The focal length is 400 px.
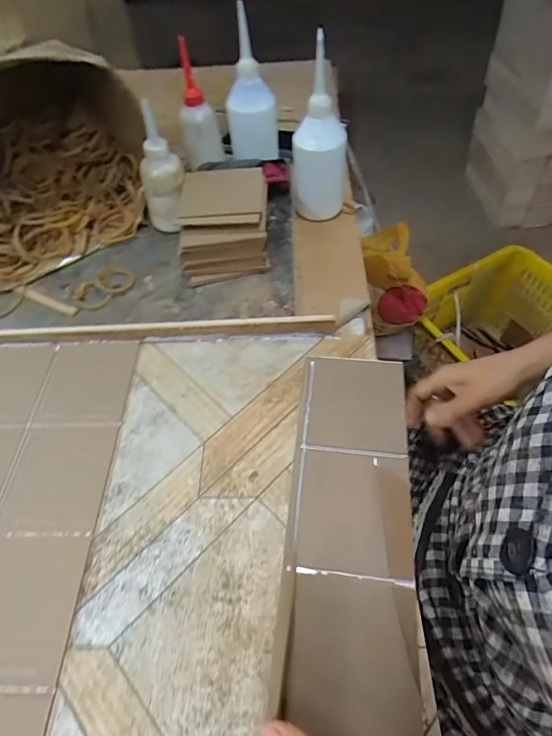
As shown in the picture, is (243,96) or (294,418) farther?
(243,96)

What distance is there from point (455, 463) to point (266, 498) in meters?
0.22

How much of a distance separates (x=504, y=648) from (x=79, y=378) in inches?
17.87

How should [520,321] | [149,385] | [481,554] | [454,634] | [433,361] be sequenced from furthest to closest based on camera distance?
[520,321]
[433,361]
[149,385]
[454,634]
[481,554]

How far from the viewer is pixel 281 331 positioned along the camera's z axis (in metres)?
0.46

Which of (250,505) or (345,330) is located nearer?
(250,505)

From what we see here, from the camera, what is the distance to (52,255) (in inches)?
22.02

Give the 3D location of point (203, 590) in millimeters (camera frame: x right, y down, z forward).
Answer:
(-60, 184, 331)

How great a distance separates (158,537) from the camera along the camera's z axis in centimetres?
35.6

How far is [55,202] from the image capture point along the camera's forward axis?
0.59m

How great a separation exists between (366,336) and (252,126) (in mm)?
367

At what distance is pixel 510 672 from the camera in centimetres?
26.6

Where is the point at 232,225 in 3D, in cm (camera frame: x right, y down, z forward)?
(-5.3, -17.3, 48.8)

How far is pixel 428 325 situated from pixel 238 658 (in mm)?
890

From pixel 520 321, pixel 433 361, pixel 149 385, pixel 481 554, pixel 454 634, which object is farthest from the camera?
pixel 520 321

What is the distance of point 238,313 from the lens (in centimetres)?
49.7

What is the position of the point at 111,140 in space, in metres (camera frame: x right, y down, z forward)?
(-0.233, -0.323, 0.570)

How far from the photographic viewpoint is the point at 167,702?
11.55 inches

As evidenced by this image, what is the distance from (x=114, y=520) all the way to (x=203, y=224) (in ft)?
1.13

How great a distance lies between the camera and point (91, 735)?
28.5cm

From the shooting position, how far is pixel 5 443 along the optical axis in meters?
0.42

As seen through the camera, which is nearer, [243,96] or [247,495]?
[247,495]

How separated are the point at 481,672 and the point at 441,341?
0.73 meters
